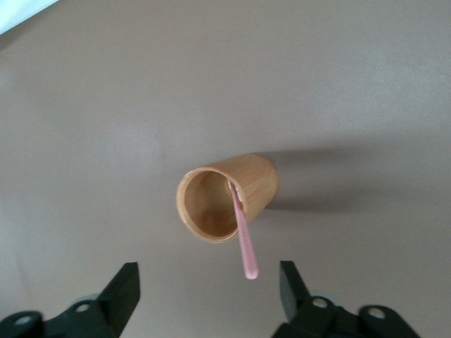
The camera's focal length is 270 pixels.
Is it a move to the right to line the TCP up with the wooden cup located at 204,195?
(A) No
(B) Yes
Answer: (A)
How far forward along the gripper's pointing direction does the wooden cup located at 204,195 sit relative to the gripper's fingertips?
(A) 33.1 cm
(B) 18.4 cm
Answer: (B)
